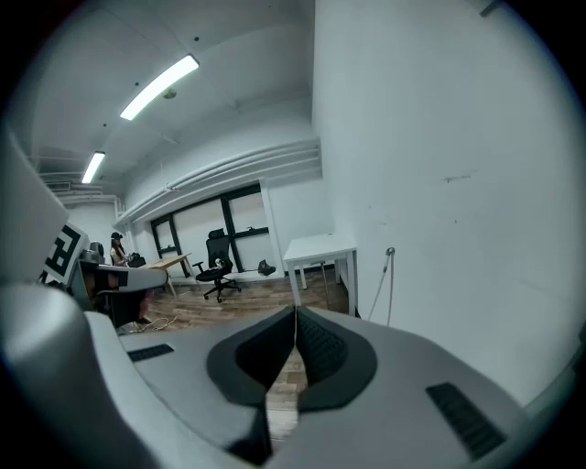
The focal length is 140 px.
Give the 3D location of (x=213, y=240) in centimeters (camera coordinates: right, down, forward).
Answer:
(-154.8, 5.4, 244.2)

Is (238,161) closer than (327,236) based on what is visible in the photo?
No

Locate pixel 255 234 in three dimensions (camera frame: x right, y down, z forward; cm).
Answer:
(-77.5, -5.4, 272.5)

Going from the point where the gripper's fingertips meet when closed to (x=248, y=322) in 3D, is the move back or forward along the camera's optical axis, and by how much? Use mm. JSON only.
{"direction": "back", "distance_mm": 32}

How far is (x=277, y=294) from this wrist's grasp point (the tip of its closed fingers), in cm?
206.9

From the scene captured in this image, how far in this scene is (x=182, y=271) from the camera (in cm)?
307.8

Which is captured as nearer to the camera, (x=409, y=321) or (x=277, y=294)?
(x=409, y=321)

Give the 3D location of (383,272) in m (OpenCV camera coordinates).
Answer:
(0.406, 0.160, 0.563)

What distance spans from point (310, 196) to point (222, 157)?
1.734 meters

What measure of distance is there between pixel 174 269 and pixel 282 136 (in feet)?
13.845

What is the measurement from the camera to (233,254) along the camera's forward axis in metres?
2.805

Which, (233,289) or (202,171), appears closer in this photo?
(202,171)

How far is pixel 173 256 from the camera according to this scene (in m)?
3.039

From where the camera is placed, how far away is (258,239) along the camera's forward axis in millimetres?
2738

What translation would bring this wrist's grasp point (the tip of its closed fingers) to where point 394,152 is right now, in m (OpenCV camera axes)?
(0.369, -0.363, 0.286)

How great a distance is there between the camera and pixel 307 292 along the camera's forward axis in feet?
6.210

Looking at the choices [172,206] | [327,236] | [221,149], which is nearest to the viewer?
[327,236]

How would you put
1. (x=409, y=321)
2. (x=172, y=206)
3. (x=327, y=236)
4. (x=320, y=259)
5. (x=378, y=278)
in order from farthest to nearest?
(x=172, y=206), (x=327, y=236), (x=320, y=259), (x=378, y=278), (x=409, y=321)

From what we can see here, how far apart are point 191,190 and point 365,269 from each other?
3.192 m

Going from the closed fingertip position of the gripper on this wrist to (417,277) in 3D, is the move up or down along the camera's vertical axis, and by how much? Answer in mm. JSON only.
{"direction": "down", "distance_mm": 86}

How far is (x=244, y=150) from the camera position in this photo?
6.767 ft

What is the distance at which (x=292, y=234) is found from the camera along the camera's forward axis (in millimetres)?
2394

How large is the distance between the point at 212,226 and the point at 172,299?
175.5cm

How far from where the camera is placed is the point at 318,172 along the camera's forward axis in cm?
215.7

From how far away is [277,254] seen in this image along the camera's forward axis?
2.475 meters

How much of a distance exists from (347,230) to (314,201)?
1.139 m

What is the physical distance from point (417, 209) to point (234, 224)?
2912mm
